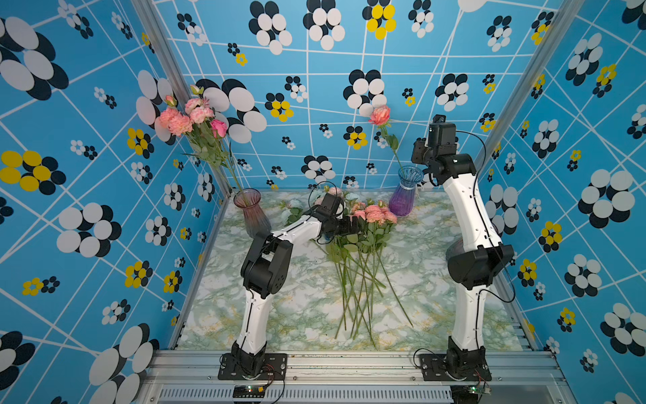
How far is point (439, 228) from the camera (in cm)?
108.6
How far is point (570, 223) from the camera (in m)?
0.716
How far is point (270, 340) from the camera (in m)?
0.805
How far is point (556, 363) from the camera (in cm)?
76.0
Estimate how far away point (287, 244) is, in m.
0.565
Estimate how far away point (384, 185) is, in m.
1.258
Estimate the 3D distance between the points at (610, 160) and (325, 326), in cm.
89.5
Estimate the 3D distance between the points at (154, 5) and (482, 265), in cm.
110.3
